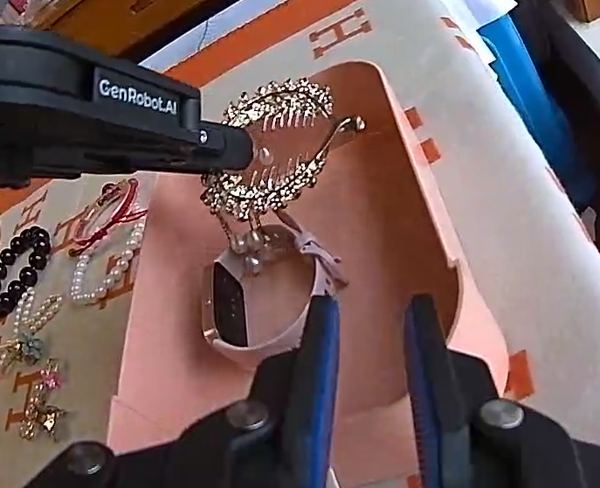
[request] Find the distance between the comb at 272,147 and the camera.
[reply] 22.7 centimetres
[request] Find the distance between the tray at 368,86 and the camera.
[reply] 23.8 centimetres
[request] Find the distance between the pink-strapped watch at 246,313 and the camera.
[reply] 24.1 centimetres
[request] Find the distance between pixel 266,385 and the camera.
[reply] 9.5 centimetres
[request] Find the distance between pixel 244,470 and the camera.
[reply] 7.7 centimetres
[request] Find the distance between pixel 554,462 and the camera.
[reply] 6.6 centimetres
